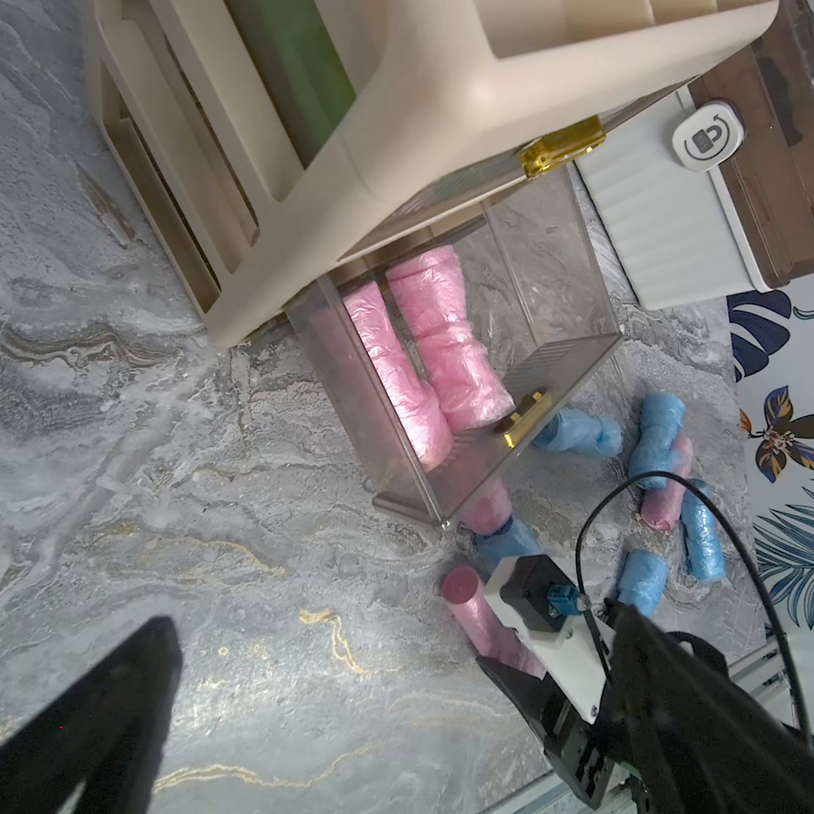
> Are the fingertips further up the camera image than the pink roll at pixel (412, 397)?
no
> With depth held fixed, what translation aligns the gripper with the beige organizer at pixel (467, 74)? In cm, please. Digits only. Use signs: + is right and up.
[1.3, 9.9]
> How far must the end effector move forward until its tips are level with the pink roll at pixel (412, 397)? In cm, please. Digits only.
16.5
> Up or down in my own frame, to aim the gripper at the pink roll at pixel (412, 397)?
down
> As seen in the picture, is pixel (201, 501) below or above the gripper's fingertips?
above
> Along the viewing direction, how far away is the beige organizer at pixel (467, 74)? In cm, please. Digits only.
8.9
